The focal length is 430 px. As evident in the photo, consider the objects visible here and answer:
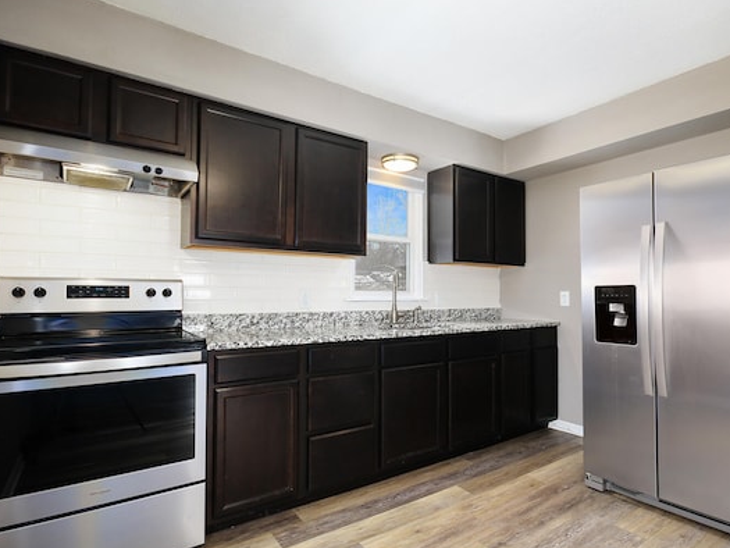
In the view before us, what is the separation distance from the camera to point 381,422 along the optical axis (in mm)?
2698

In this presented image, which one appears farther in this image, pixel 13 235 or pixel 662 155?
pixel 662 155

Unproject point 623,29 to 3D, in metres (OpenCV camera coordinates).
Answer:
(1.38, -1.30, 2.26)

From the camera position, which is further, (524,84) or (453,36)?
(524,84)

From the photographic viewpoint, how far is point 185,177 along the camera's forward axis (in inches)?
90.3

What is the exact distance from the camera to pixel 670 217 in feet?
7.41

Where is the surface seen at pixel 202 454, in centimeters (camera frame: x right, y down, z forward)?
(-76, 85, 205)

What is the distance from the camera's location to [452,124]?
11.6ft

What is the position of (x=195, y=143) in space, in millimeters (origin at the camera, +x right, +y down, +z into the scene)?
(-937, -720, 2447)

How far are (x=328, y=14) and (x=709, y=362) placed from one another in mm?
2623

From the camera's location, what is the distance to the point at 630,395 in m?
2.41

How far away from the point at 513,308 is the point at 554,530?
2.33 m

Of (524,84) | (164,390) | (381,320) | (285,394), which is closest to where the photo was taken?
(164,390)

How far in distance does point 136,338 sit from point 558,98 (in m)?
3.08

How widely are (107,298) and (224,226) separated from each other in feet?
2.32

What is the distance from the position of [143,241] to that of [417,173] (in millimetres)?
2304

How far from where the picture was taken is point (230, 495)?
2157 mm

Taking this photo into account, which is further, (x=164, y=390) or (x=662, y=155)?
(x=662, y=155)

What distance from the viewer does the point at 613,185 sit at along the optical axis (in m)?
2.53

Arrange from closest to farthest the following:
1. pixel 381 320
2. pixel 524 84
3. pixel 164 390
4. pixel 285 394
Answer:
pixel 164 390 < pixel 285 394 < pixel 524 84 < pixel 381 320

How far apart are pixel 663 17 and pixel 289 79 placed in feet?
6.83

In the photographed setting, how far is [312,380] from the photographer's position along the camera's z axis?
2.43 meters

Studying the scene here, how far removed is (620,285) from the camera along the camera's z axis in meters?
2.47
